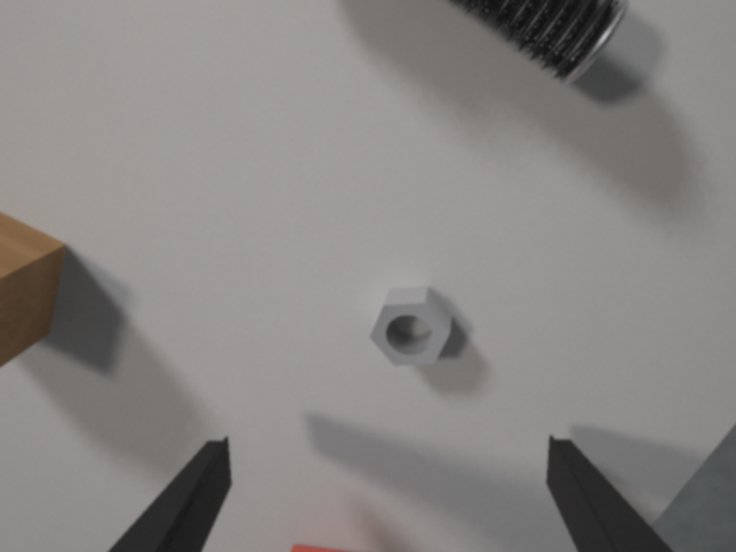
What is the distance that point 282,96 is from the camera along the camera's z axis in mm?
107

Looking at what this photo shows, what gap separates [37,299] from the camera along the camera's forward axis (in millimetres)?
135

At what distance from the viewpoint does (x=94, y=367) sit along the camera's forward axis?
5.99 inches

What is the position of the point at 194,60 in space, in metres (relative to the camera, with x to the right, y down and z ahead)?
(-0.037, -0.046, 0.107)

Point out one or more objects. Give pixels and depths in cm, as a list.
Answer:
- nut (405,342): 12.3 cm

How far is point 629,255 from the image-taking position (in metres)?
0.107

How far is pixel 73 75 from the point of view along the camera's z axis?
0.114 meters

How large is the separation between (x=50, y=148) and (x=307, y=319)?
74 millimetres

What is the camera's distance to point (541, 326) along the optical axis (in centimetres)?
11.8

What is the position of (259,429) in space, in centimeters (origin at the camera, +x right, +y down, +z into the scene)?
(-3.1, 4.3, 15.0)

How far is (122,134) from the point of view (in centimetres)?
11.8

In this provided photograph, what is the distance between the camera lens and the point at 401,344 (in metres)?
0.122
